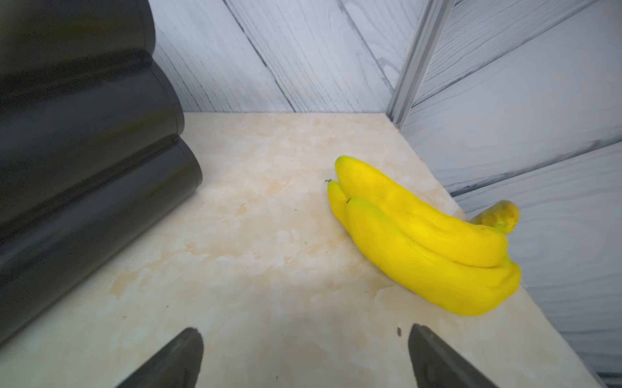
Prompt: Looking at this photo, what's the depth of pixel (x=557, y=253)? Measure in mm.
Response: roughly 230 millimetres

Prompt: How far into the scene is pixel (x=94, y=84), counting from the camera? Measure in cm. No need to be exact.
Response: roughly 13 centimetres

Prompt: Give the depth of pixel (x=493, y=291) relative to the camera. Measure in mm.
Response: roughly 152 millimetres

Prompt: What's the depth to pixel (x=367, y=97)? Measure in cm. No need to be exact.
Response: roughly 41 centimetres

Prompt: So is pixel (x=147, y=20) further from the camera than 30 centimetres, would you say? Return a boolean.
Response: false

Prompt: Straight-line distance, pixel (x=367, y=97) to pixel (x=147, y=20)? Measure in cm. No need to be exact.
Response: roughly 36 centimetres

